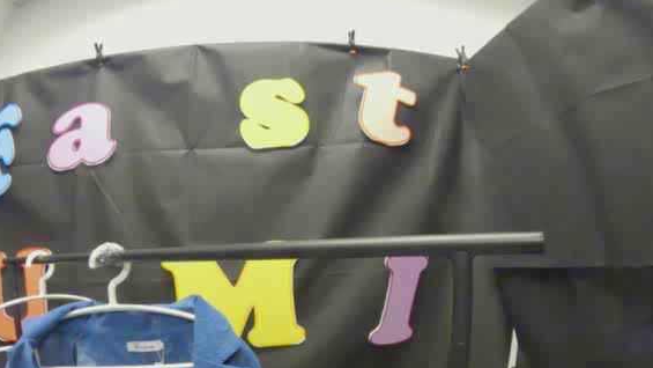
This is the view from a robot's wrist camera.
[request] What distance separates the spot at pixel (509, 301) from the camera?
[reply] 92 centimeters
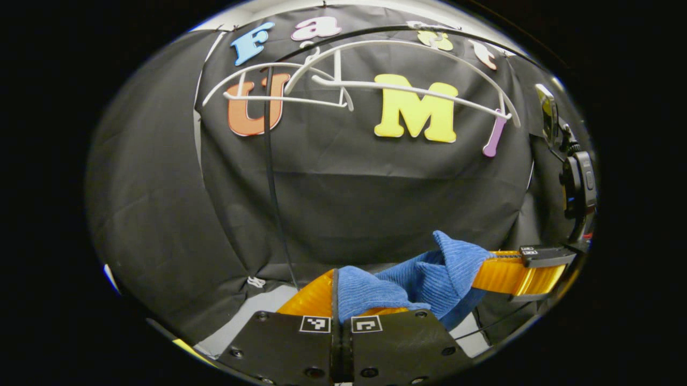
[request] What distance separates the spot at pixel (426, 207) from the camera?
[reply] 67 centimeters
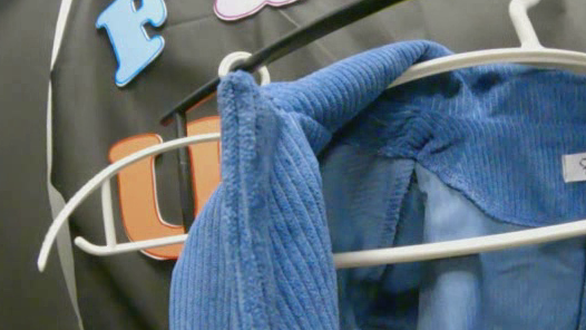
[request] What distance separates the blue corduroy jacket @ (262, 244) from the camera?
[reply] 10 centimeters
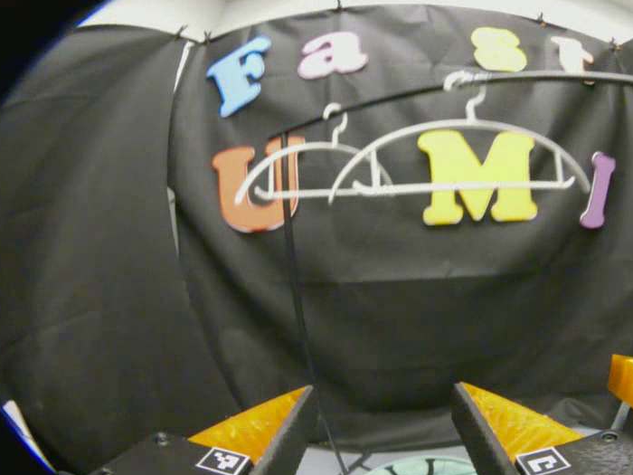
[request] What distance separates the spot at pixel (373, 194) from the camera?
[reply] 78 centimeters
